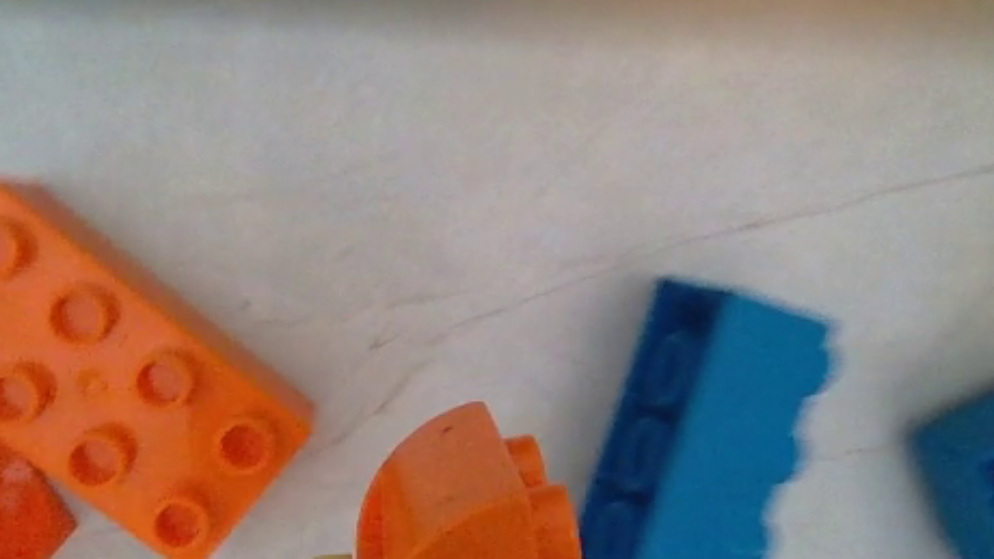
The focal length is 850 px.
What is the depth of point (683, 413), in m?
0.14
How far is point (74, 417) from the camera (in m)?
0.13
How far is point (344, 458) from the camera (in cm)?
15.8
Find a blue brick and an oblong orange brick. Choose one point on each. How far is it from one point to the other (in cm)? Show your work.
Blue brick: at (709, 437), depth ≈ 13.5 cm
Oblong orange brick: at (93, 393), depth ≈ 13.3 cm
Difference across the image ≈ 9.7 cm
Depth difference = 13.5 - 13.3 = 0.2 cm
Distance = √(difference across the image² + depth difference²) = √(9.7² + 0.2²) = 9.7 cm
